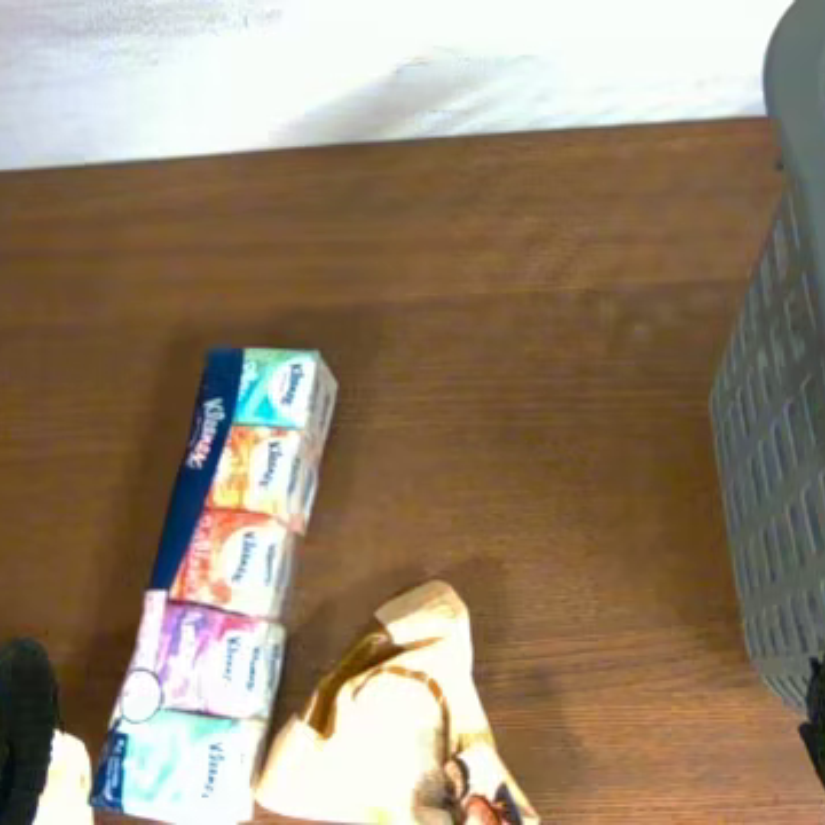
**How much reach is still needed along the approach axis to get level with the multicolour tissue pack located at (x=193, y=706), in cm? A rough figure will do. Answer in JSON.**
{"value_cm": 21}

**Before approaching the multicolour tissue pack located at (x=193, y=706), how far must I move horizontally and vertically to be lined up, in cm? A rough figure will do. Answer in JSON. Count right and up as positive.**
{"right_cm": -14, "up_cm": -24}

